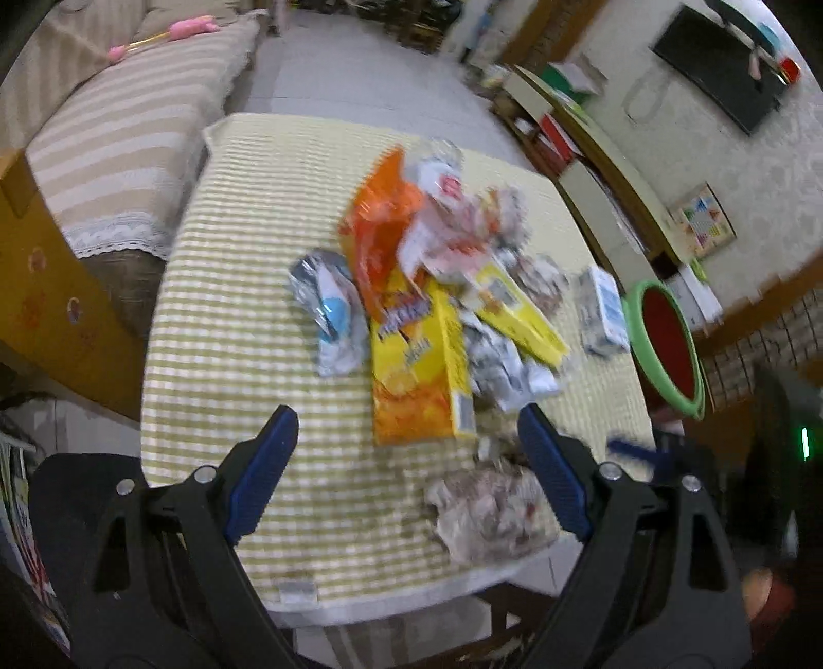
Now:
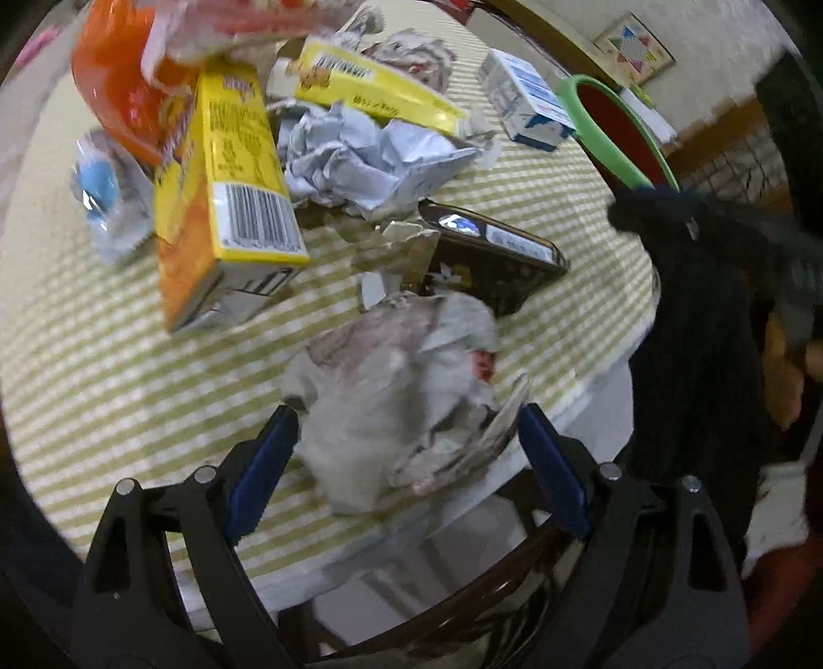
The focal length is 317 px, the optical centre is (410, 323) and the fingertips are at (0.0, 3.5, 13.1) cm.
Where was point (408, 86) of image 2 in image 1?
[538, 320]
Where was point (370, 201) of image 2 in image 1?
[505, 405]
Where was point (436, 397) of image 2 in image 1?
[503, 523]
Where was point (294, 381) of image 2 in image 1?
[436, 495]
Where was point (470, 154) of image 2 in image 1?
[561, 384]
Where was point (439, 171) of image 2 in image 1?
[544, 397]
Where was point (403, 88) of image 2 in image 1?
[535, 323]
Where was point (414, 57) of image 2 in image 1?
[545, 288]
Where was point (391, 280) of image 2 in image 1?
[494, 445]
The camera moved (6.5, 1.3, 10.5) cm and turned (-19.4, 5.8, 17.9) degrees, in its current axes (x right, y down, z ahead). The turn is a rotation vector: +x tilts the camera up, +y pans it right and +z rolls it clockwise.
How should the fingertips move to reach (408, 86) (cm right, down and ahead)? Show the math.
In image 1: (538, 320)
Lens distortion: too large to triangulate
Depth by eye: about 13.2 cm
Right of the camera: about -0.1 cm
Down from the camera: about -12.4 cm
From the fingertips = (right, down, depth) - fingertips = (-0.1, -12.4, 13.2) - (0.0, 3.5, 13.1) = (-0.1, -15.9, 0.1) cm
Would the fingertips close on that exact spot? no
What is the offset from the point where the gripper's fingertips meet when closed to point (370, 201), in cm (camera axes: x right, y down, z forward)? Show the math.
In image 1: (505, 405)
Lens distortion: too large to triangulate
Depth by eye: about 11.8 cm
Right of the camera: about -1.6 cm
Down from the camera: about -4.8 cm
From the fingertips = (right, down, depth) - fingertips = (-1.6, -4.8, 11.8) - (0.0, 3.5, 13.1) = (-1.6, -8.3, -1.3) cm
Would the fingertips close on that exact spot? no
